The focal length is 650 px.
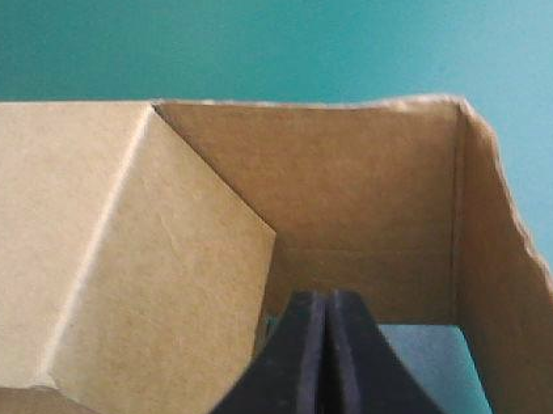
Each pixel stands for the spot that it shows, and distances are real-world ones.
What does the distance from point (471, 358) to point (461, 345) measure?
10 mm

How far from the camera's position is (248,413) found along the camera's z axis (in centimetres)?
8.1

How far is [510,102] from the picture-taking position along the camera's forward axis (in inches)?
14.42

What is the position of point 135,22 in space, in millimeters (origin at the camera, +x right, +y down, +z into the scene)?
(-96, -126, 445)

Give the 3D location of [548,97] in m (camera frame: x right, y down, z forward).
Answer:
(0.156, -0.063, 0.361)

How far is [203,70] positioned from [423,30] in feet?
0.472

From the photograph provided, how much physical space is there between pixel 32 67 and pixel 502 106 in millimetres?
315

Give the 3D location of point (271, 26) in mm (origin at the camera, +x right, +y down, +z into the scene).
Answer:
(-3, -118, 420)

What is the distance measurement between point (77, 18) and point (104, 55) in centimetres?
3.9

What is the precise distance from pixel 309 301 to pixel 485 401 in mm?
256

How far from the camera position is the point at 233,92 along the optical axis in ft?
1.362

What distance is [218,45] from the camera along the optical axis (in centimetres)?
42.6

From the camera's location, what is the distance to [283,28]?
0.418m

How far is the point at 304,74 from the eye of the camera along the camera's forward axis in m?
0.406

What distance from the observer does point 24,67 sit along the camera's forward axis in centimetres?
45.8

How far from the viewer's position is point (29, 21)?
468 mm

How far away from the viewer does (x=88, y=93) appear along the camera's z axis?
1.441 ft
